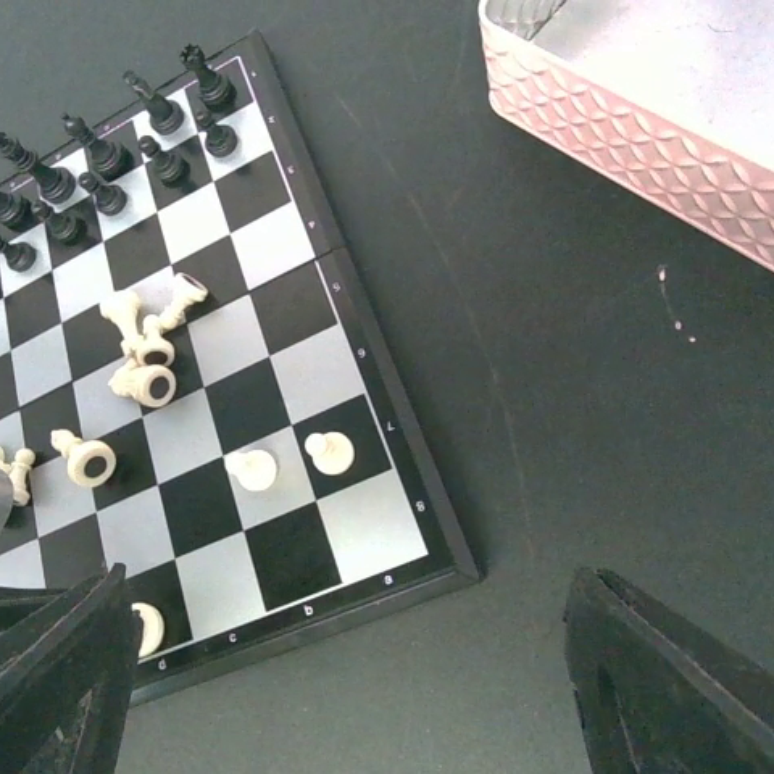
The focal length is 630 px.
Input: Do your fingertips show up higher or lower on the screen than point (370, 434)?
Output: In the shot, the fingertips appear lower than point (370, 434).
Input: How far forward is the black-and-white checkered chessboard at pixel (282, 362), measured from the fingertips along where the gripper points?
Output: That'd be 0.164 meters.
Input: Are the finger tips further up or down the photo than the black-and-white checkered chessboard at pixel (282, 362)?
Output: In the photo, the finger tips appear further down.
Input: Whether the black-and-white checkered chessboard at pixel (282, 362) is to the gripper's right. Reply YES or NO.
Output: NO.
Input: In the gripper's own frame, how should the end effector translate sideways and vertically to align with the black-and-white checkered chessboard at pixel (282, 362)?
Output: The gripper should go 0.026 meters left and 0.031 meters down.
